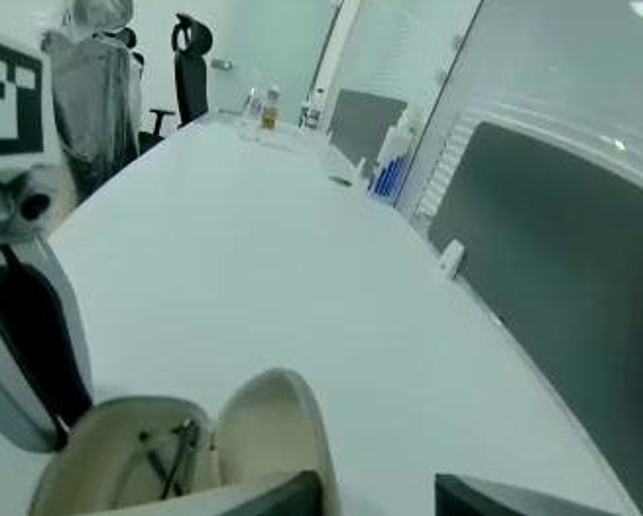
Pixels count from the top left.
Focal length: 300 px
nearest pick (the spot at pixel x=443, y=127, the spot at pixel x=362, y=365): The spot at pixel x=362, y=365.
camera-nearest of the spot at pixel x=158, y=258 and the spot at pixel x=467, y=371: The spot at pixel x=467, y=371.
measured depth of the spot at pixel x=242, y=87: 2.634 meters.
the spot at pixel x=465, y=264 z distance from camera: 0.477 meters.
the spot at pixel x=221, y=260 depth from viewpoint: 0.363 meters.
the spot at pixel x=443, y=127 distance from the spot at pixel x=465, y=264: 0.358 meters.
